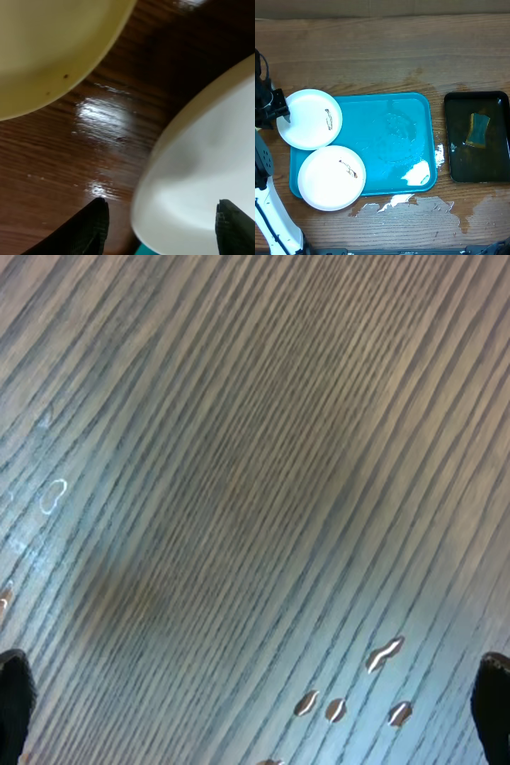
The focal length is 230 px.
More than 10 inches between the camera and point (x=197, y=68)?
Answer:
nope
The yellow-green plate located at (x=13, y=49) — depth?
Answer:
around 4.6 inches
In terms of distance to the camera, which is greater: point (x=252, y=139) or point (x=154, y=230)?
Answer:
point (x=154, y=230)
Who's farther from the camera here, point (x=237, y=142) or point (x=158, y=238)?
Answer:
point (x=158, y=238)
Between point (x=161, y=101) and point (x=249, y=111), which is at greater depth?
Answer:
point (x=161, y=101)
